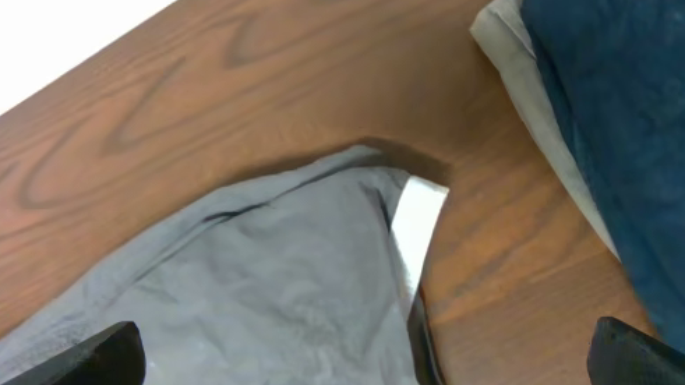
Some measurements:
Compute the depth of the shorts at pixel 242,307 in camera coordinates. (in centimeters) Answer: Around 30 cm.
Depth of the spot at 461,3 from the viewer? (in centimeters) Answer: Around 32 cm.
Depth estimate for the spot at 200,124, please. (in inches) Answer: Around 15 in.
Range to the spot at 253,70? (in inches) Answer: Around 15 in.
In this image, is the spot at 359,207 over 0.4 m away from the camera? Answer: Nope.
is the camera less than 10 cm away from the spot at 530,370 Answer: Nope.
